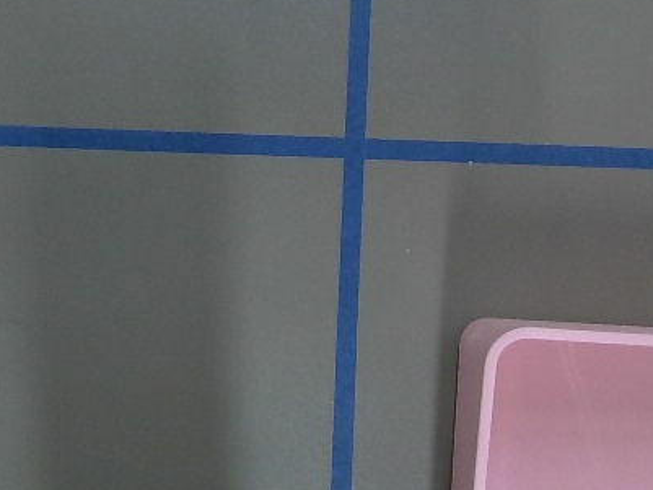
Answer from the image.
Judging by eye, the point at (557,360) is 37 centimetres from the camera.
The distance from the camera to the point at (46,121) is 36 centimetres.
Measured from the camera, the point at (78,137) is 37 centimetres away.
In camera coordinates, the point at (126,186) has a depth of 37 centimetres.
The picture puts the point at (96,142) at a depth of 37 centimetres.
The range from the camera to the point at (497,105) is 36 centimetres.
